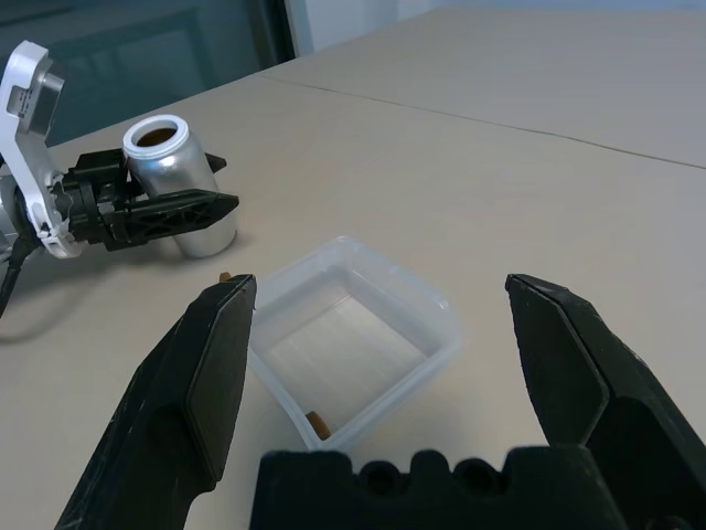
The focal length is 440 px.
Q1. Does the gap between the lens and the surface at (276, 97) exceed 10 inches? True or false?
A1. true

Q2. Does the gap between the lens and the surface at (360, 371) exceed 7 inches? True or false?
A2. true

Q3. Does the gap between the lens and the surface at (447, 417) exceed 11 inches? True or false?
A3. false

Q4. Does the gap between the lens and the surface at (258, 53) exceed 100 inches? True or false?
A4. false

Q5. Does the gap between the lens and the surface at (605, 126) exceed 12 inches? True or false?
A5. true

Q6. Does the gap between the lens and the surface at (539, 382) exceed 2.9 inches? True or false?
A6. true

